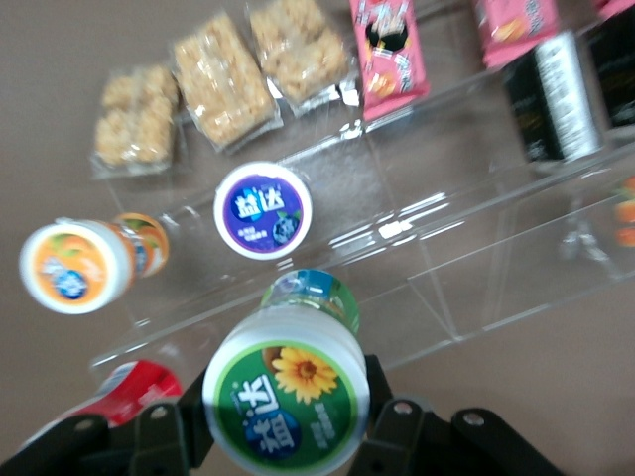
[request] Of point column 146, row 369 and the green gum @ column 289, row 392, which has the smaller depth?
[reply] green gum @ column 289, row 392
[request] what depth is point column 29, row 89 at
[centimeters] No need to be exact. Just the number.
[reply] 38
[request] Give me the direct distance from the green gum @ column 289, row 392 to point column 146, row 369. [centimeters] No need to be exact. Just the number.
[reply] 16
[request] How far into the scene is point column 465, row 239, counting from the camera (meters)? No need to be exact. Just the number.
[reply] 0.38
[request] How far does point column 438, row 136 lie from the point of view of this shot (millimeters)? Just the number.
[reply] 373
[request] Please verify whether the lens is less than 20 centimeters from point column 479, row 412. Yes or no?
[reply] yes
